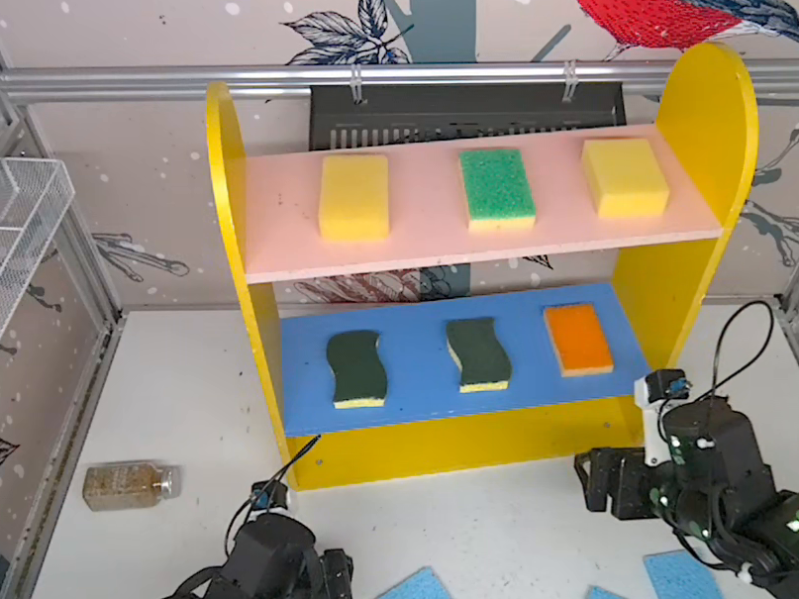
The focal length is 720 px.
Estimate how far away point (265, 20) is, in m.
0.918
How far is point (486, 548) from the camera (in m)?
0.941
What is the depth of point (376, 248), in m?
0.719
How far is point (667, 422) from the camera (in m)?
0.614
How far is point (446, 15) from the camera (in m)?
0.921
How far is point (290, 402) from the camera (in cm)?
94.4
